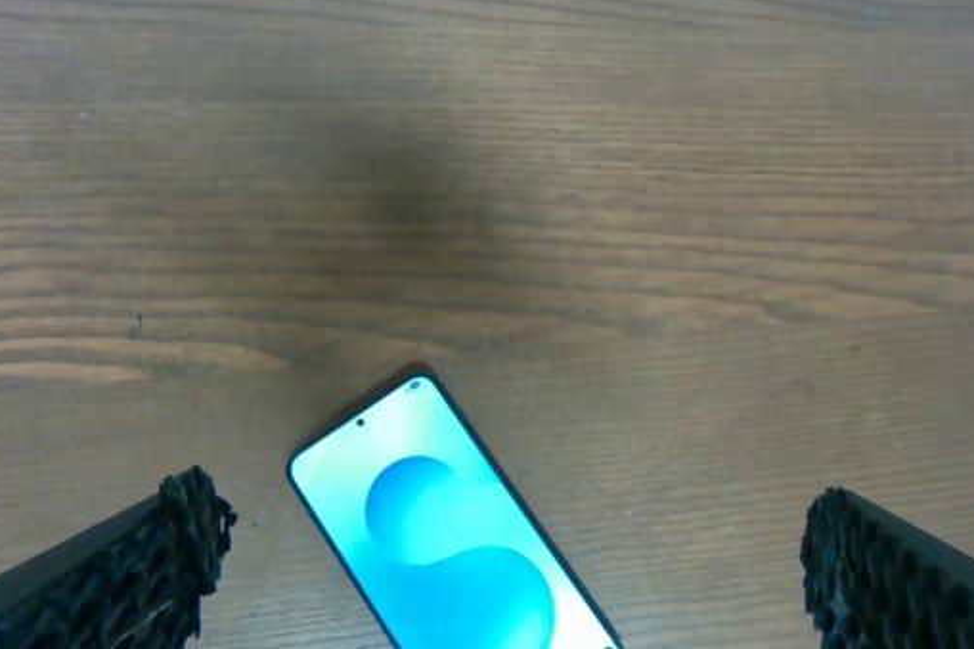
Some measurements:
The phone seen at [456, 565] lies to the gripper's left.
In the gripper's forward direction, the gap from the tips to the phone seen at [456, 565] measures 11 centimetres.
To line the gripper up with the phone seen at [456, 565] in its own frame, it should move 2 centimetres left and 14 centimetres down.
